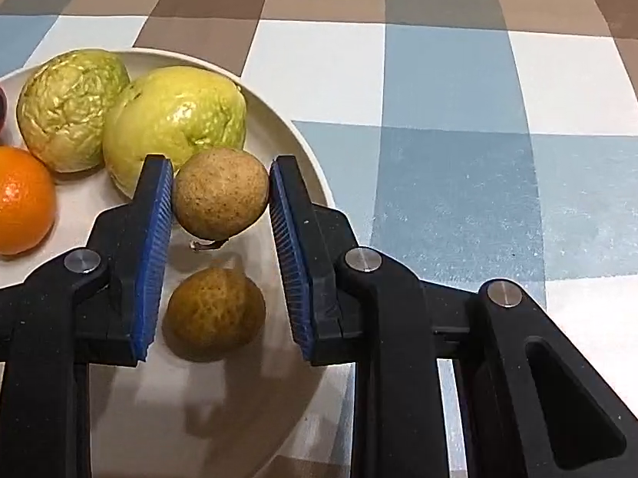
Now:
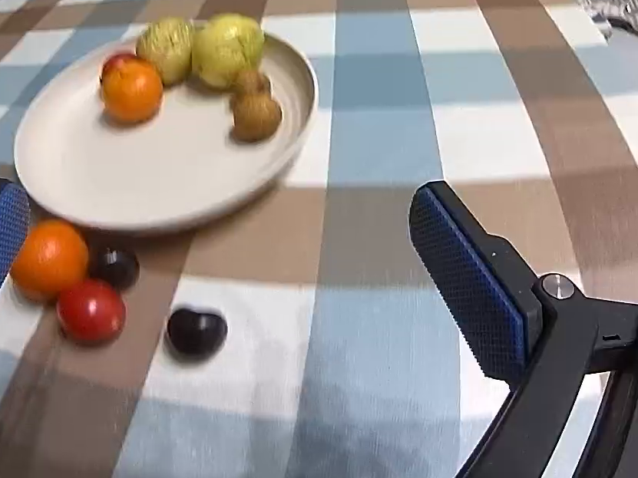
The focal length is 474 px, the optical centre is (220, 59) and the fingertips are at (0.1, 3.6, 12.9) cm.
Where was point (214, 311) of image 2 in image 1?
out of view
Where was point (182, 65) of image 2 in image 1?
[87, 152]
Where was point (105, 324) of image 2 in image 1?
out of view
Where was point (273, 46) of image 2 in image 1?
[259, 131]
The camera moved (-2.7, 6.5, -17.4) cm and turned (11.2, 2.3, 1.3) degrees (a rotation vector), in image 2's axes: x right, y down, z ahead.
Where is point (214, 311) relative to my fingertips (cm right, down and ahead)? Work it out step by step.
Match in image 1: out of view, so can't triangulate
Depth by eye: about 18.0 cm
Right of the camera: about -0.3 cm
Down from the camera: about 10.7 cm
Offset = (right, down, depth) - fingertips = (-0.3, 10.7, 18.0) - (0.1, 3.6, 12.9) = (-0.4, 7.1, 5.1) cm
Is that point where the fingertips would close? no
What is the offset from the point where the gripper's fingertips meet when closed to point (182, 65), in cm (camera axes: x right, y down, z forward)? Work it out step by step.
Match in image 1: (87, 152)
Lens distortion: small
Corrected for the turn = (87, 152) rotated by (-11.2, -2.3, -1.3) degrees = (61, 259)
Disparity in y = 259 - 65 = 194 px
Pixels from centre = 259 - 59 = 200 px
Depth = (focal length * move down - pixels from centre * move ahead) / disparity = (474 * 6.5 - 200 * (-17.4)) / 194 = (3081 - (-3480)) / 194 = 6561 / 194 = 33.8 cm
Right of the camera = (x - centre x) * depth / focal length = (182 - 220) * 33.8 / 474 = -2.7 cm
Down from the camera = (y - centre y) * depth / focal length = (65 - 59) * 33.8 / 474 = 0.4 cm
Offset = (right, down, depth) - fingertips = (-2.7, 0.4, 33.8) - (0.1, 3.6, 12.9) = (-2.8, -3.2, 20.9) cm
Is that point where the fingertips would close? no
